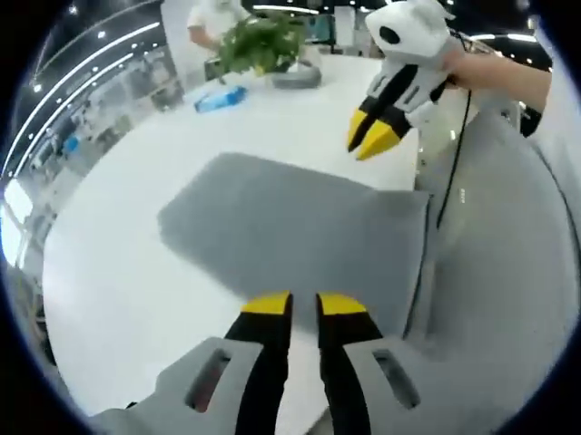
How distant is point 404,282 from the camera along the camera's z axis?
0.567ft

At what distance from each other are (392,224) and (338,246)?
7.6 cm

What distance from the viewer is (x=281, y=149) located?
33.3 cm

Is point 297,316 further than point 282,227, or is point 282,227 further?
point 282,227

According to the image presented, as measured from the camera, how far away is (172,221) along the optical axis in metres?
0.250

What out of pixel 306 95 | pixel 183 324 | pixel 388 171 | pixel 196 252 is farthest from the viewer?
pixel 306 95

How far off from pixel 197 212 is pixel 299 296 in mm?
189

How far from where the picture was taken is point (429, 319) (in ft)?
0.464

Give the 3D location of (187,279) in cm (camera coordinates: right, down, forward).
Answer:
(-13.5, 8.0, 19.7)

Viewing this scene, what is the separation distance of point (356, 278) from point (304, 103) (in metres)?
0.465

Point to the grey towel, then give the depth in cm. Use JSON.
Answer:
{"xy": [290, 235], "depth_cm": 22.4}

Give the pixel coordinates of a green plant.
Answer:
(263,43)

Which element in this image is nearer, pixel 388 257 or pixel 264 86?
pixel 388 257

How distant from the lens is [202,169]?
32.0 centimetres

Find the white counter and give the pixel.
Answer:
(110, 244)

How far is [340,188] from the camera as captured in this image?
261 millimetres

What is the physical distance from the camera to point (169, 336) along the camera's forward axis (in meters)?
0.151

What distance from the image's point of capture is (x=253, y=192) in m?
0.270

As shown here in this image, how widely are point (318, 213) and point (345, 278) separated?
0.089 metres

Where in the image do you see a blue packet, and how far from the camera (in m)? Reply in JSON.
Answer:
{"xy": [220, 98], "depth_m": 0.511}

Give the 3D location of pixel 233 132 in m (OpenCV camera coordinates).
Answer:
(-0.148, -0.185, 0.395)
